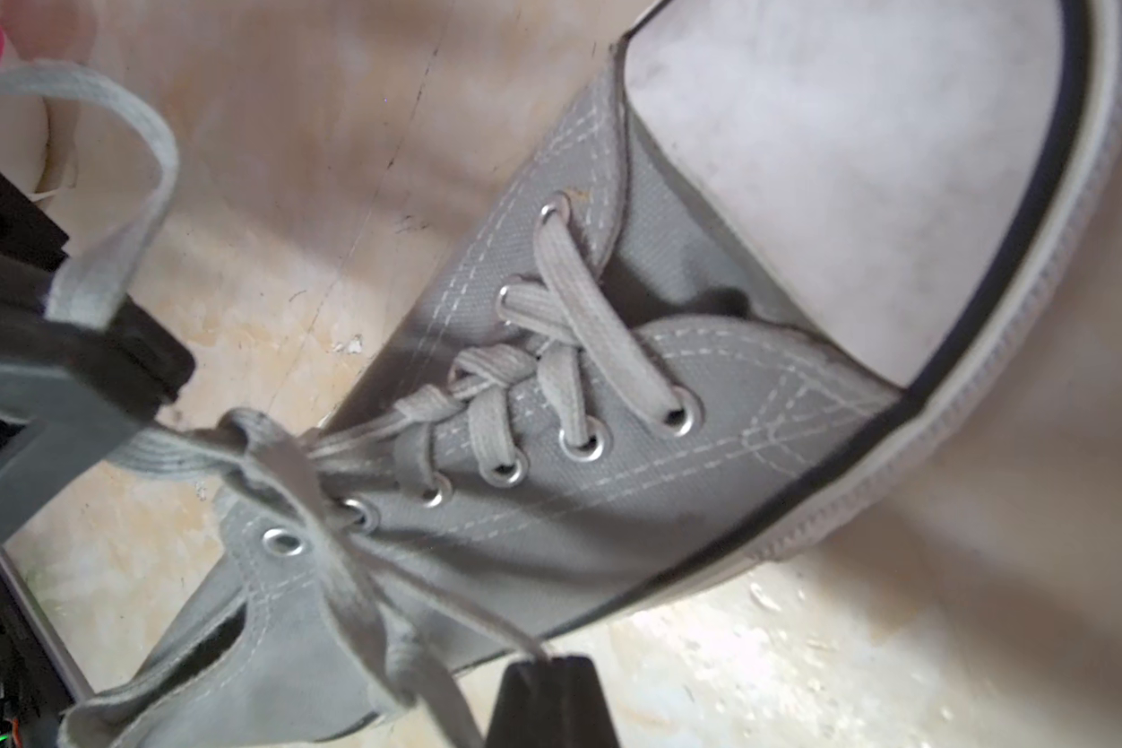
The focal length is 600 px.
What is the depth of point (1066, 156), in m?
0.08
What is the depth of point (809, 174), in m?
0.09
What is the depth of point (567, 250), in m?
0.10
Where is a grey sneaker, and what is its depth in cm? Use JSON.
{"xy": [749, 285], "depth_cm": 9.4}
